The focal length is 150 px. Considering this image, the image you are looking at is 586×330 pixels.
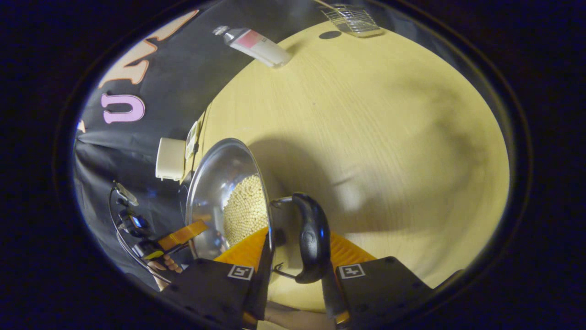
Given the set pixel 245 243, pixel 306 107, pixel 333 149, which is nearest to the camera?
pixel 245 243

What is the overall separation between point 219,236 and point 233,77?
0.535m

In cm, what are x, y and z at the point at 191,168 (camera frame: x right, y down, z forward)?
(-45.2, 0.1, 54.5)

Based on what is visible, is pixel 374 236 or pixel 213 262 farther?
pixel 374 236

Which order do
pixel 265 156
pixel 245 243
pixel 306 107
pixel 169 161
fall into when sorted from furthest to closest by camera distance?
1. pixel 169 161
2. pixel 265 156
3. pixel 306 107
4. pixel 245 243

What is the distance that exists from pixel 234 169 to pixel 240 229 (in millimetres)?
113

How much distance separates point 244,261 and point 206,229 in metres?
0.234

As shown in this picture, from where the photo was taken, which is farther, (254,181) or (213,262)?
(254,181)

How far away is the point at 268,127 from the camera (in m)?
0.233

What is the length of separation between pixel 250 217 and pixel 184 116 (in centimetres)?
61.9

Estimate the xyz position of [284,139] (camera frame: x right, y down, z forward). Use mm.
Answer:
(-12, -47, 207)

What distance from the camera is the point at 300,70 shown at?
204 millimetres

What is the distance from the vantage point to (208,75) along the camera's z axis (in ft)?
1.097

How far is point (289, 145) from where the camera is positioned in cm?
20.2

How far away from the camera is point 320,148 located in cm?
17.2

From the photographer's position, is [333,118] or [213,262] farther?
[333,118]

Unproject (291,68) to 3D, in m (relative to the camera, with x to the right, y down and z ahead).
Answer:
(-0.003, -0.209, 0.216)

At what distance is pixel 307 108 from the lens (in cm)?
18.7

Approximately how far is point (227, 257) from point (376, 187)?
0.143 m

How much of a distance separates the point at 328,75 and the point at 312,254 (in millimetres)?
233

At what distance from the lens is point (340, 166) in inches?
6.07

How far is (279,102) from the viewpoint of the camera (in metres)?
0.223

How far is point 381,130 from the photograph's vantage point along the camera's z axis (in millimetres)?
127
